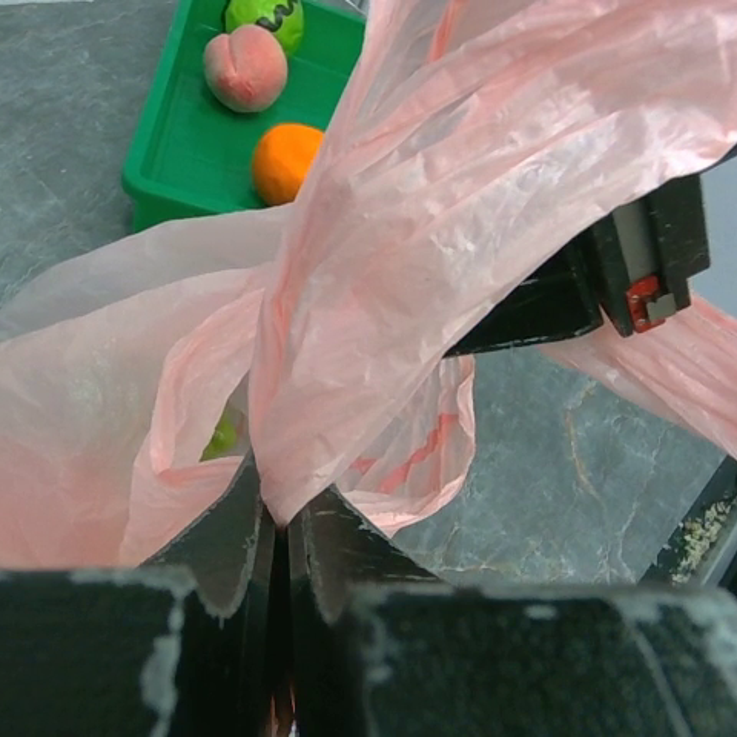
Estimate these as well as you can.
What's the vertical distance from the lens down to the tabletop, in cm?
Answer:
34.1 cm.
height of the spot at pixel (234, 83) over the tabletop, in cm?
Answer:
4.4 cm.
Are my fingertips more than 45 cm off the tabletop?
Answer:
No.
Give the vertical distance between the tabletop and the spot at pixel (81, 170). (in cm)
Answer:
0.0 cm.
